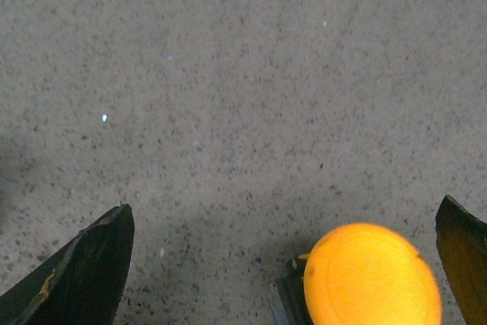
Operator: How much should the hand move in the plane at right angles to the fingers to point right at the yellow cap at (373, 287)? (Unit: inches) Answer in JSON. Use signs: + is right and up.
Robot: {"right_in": 1, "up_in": -1}
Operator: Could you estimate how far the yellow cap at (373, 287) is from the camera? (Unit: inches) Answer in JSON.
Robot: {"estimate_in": 4}
